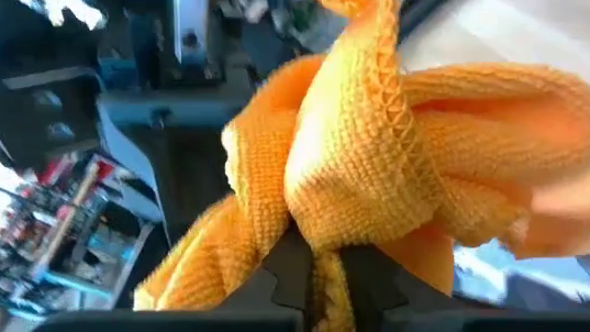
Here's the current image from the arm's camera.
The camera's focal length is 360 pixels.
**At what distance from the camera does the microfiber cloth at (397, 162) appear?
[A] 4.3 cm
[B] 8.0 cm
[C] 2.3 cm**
[B]

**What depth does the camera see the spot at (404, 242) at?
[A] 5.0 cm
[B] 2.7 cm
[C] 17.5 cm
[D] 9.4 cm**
[D]

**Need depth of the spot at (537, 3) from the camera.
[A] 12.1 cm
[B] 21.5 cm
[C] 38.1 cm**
[C]

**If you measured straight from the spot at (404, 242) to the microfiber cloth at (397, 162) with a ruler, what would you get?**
2.6 cm

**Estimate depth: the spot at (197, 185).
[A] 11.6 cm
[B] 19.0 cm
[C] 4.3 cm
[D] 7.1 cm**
[A]

